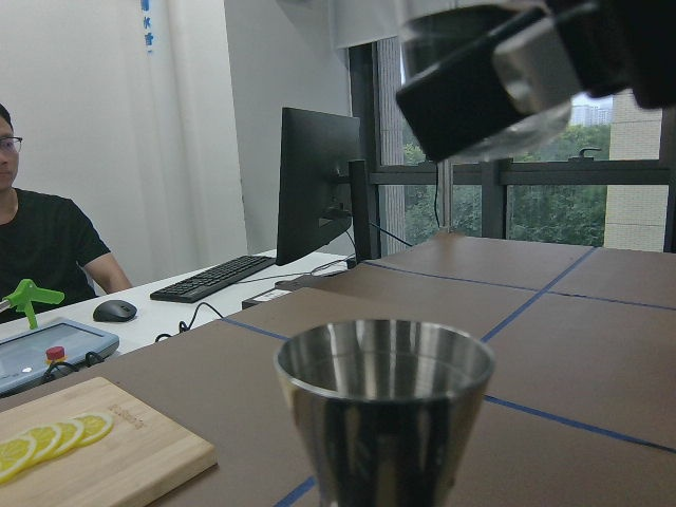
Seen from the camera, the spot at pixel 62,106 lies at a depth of 239.8 centimeters.
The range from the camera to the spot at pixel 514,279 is 94.8 centimeters.
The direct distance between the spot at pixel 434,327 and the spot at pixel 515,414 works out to 28.5 centimeters.
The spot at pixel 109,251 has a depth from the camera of 156.8 centimeters.
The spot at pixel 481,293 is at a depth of 87.9 centimeters.
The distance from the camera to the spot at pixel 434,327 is 27.0 centimeters.
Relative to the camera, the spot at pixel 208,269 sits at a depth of 151.4 centimeters.
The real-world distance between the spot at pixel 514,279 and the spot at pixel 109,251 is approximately 124.0 centimeters.
